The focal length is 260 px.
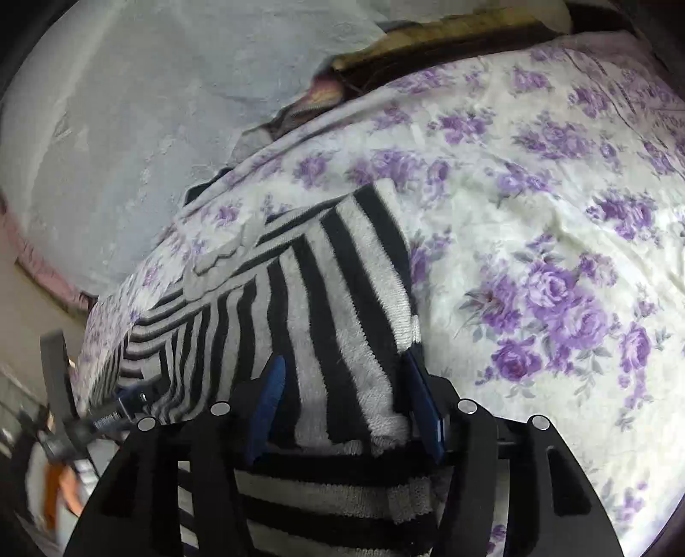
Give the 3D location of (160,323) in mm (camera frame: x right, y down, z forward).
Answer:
(-252, 44, 297)

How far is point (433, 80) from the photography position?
19.3cm

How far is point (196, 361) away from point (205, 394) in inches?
1.62

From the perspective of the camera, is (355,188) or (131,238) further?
(131,238)

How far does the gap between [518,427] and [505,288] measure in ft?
0.208

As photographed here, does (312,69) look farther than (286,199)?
Yes

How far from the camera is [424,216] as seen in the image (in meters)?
0.157

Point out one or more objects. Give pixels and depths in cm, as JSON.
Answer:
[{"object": "bedspread", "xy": [534, 193], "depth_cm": 12.0}, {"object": "sweater", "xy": [299, 300], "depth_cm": 15.9}]

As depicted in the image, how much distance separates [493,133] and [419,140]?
0.069m

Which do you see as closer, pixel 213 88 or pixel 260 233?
pixel 260 233

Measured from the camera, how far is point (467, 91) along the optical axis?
7.17 inches

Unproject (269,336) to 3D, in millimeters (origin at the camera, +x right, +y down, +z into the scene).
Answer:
(-45, 27, 154)

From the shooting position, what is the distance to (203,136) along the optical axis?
43.4 centimetres

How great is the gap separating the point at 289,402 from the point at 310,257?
94mm

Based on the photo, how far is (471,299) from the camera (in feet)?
0.364

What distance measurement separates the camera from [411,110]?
0.217 m

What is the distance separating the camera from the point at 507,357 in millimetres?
87

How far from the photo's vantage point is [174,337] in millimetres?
230
